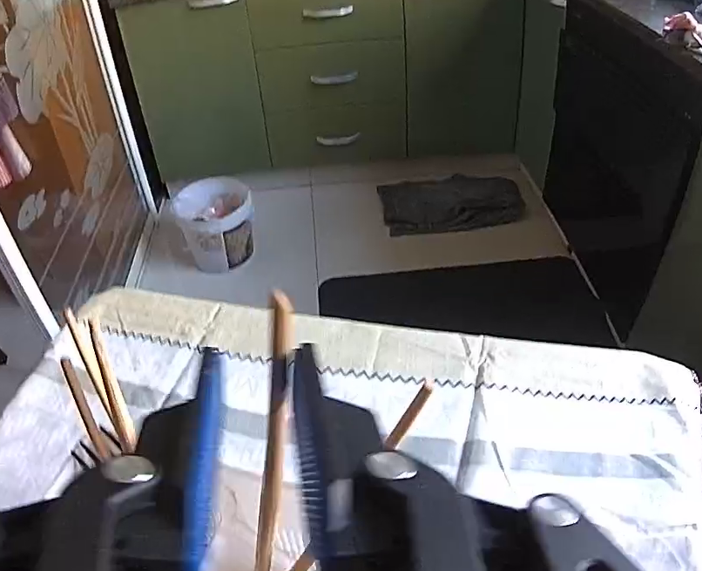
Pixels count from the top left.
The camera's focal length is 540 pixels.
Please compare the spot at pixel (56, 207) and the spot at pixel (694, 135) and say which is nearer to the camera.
The spot at pixel (694, 135).
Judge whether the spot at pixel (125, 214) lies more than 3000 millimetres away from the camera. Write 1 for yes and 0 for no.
0
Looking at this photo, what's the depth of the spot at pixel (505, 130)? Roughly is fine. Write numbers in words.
One thousand eight hundred eighteen millimetres.
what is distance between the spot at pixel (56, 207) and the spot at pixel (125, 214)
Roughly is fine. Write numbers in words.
Four hundred seventy-three millimetres.
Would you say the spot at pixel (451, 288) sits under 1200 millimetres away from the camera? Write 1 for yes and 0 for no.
0
